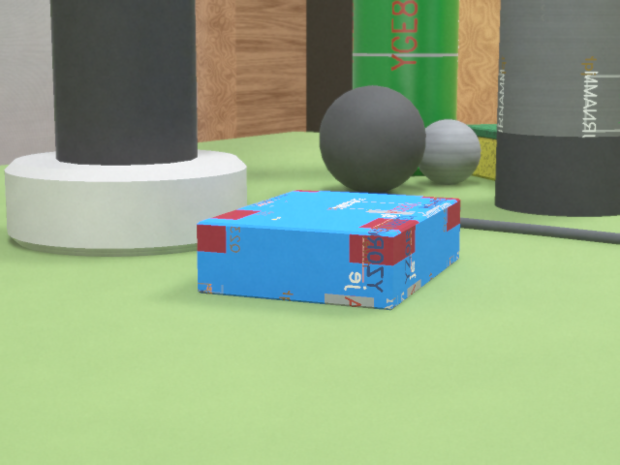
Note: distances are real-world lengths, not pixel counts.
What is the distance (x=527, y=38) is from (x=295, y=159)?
306mm

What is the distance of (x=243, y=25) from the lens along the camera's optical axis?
303.4cm

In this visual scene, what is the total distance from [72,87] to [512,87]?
226 millimetres

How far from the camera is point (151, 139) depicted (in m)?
0.461

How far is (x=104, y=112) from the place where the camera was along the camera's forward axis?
0.455m

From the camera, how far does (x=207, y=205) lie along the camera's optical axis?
0.456m

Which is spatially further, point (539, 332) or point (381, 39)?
point (381, 39)

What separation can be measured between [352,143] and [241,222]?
0.240 m

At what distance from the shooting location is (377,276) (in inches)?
13.99

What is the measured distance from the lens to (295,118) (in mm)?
3292

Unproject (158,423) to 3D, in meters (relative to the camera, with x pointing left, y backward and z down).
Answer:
(0.034, -0.250, 0.043)

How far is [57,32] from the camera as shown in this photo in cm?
46.2

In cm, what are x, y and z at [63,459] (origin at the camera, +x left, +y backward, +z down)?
(5.1, -22.8, 4.7)

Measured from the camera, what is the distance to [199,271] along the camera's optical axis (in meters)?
0.379

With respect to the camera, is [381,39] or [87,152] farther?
[381,39]

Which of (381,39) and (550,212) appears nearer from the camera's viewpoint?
(550,212)

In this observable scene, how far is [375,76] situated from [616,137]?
0.203 metres

